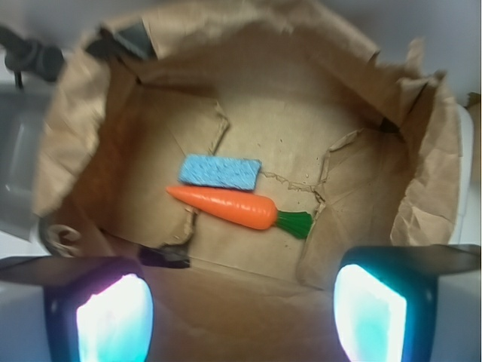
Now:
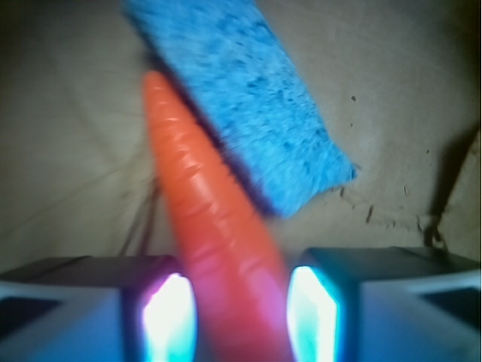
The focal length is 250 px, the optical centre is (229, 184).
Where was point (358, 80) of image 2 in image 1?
[282, 133]
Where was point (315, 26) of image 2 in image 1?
[264, 114]
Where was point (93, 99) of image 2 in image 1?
[186, 151]
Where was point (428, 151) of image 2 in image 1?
[317, 158]
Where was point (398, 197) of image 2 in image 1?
[302, 178]
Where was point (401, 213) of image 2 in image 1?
[304, 184]
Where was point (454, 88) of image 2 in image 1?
[332, 128]
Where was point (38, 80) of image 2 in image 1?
[168, 145]
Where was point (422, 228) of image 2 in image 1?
[312, 190]
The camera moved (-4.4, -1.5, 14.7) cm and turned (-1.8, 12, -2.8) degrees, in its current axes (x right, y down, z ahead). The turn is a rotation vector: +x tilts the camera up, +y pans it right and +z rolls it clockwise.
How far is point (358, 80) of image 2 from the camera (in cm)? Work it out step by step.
Match in image 1: (282, 133)
Lens distortion: too large to triangulate
Depth ≈ 8.8 cm
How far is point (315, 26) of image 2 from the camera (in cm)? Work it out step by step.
Match in image 1: (264, 114)
Lens distortion: too large to triangulate
Depth ≈ 8.6 cm
